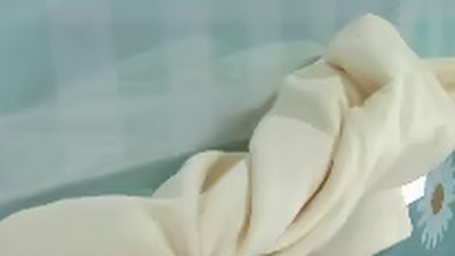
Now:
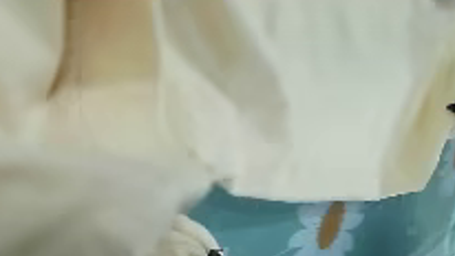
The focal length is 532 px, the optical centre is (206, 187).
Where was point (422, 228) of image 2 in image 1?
out of view
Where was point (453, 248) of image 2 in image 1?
out of view
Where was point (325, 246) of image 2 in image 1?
out of view
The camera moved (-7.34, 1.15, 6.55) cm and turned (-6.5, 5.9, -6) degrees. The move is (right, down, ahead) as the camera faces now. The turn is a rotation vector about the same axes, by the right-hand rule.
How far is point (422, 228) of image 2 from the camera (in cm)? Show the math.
Match in image 1: out of view, so can't triangulate
Depth ≈ 60.4 cm
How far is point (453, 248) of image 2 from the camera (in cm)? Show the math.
Match in image 1: out of view, so can't triangulate
Depth ≈ 75.4 cm
